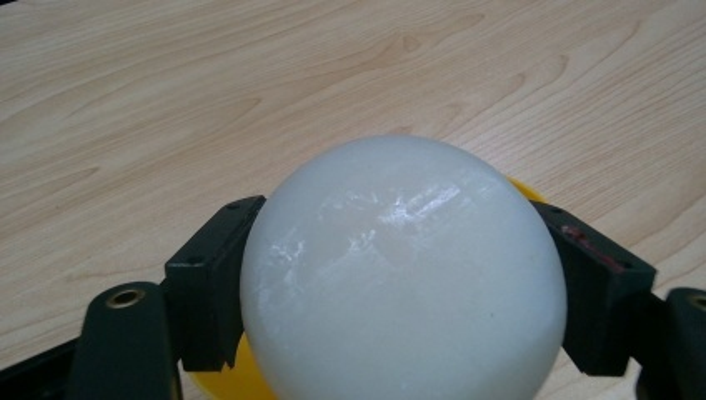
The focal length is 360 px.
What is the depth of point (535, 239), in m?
0.072
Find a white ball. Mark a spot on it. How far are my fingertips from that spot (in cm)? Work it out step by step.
Where the fingertips would meet: at (385, 220), depth ~ 11.2 cm
White ball: at (403, 292), depth ~ 6.5 cm
Ahead = object depth - fingertip depth = 6.5 - 11.2 = -4.7 cm
Right of the fingertips ~ -0.1 cm
Down from the fingertips ~ 1.0 cm
Distance = sqrt(ahead**2 + right**2 + down**2) = sqrt((-4.7)**2 + (-0.1)**2 + 1.0**2) = 4.8 cm
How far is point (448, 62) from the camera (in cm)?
22.8
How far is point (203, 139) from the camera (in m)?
0.206
